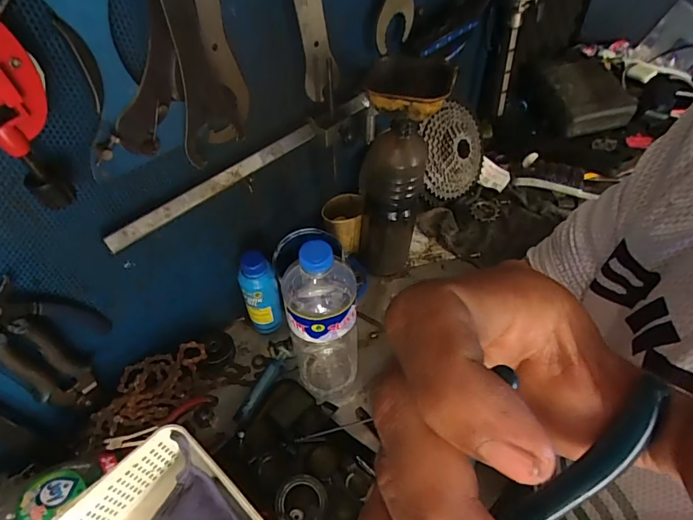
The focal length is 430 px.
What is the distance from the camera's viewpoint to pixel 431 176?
2.470 ft

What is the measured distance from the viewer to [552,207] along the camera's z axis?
30.74 inches

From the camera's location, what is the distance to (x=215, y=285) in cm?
60.4

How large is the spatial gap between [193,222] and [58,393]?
0.809 ft

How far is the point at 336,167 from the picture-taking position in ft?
1.97

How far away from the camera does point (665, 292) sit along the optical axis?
0.25 m

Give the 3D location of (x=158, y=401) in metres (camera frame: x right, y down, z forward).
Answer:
(-0.243, 0.183, 0.541)

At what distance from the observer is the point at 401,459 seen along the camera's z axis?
0.10 metres

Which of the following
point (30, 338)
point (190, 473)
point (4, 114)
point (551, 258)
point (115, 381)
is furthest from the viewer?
point (115, 381)

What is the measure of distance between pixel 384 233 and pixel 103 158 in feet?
1.21

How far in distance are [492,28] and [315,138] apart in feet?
1.46

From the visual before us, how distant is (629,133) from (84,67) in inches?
33.80

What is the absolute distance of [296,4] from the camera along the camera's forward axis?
1.489 feet

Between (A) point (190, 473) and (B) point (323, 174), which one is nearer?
(A) point (190, 473)

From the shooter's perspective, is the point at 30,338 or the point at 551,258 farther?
the point at 30,338

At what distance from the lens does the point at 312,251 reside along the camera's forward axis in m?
0.39

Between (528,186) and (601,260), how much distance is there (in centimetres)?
55.2

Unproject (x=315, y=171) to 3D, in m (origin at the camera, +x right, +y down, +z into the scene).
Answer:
(-0.043, -0.117, 0.580)

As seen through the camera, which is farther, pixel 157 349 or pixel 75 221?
pixel 157 349

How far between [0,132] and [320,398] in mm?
440

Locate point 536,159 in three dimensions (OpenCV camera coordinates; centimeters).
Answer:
(35.8, -18.9, 84.0)

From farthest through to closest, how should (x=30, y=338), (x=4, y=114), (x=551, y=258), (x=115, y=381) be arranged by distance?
(x=115, y=381)
(x=30, y=338)
(x=551, y=258)
(x=4, y=114)

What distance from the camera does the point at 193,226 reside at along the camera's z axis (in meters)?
0.51
